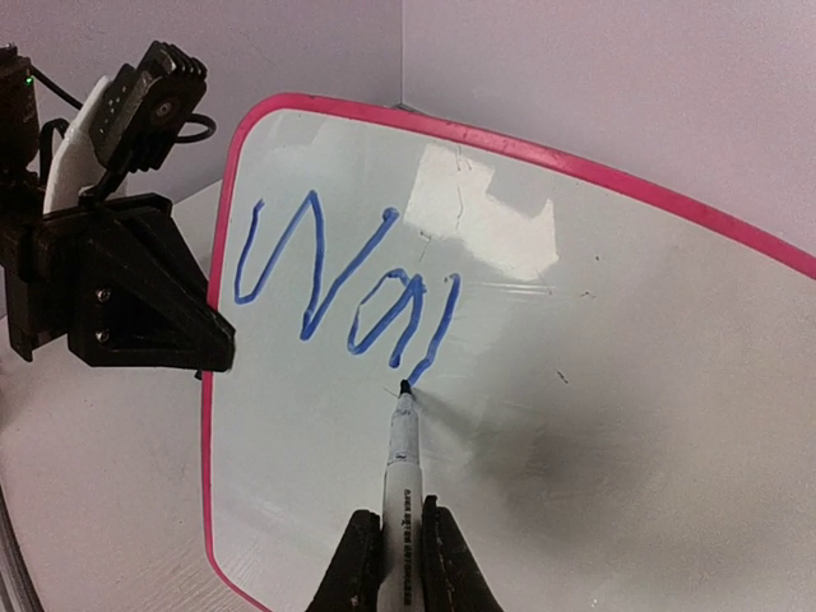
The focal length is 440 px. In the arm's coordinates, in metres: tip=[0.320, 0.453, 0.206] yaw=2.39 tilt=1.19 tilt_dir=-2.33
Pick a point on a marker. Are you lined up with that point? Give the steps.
Marker: pixel (400, 589)
Spot straight below the gripper: (408, 525)
Gap right in the picture ≈ -0.002 m
Gap up in the picture ≈ -0.017 m
Picture right, in the arm's axes = (cos(yaw), sin(yaw)) = (cos(2.39), sin(2.39)) = (-0.731, 0.683)
Picture up, in the arm's axes = (-sin(yaw), cos(yaw)) = (-0.683, -0.731)
Move = gap right × picture right + gap up × picture up = -0.002 × (-0.731, 0.683) + (-0.017) × (-0.683, -0.731) = (0.013, 0.011) m
Goal = tip + move = (0.320, 0.453) + (0.013, 0.011) = (0.333, 0.464) m
Distance to move = √(0.013² + 0.011²) = 0.017 m
Lined up (within 0.02 m)? 0.017 < 0.02, so yes
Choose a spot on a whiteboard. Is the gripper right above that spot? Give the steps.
Whiteboard: pixel (602, 338)
Spot straight below the gripper: (408, 525)
Gap right in the picture ≈ 0.055 m
Gap up in the picture ≈ 0.045 m
Picture right, in the arm's axes = (cos(yaw), sin(yaw)) = (cos(2.39), sin(2.39)) = (-0.731, 0.683)
Picture up, in the arm's axes = (-sin(yaw), cos(yaw)) = (-0.683, -0.731)
Move = gap right × picture right + gap up × picture up = 0.055 × (-0.731, 0.683) + 0.045 × (-0.683, -0.731) = (-0.071, 0.005) m
Goal = tip + move = (0.320, 0.453) + (-0.071, 0.005) = (0.249, 0.458) m
Distance to move = √((-0.071)² + 0.005²) = 0.071 m
Lined up (within 0.02 m)? 0.071 ≥ 0.02, so no
